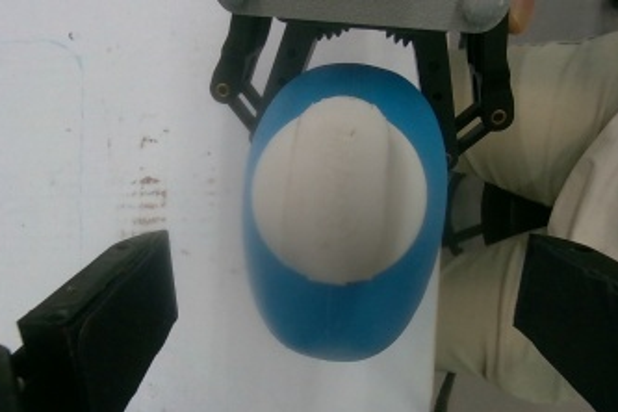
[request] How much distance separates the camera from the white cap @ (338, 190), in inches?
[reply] 3.0in
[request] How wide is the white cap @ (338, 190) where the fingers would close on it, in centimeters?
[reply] 3.5cm
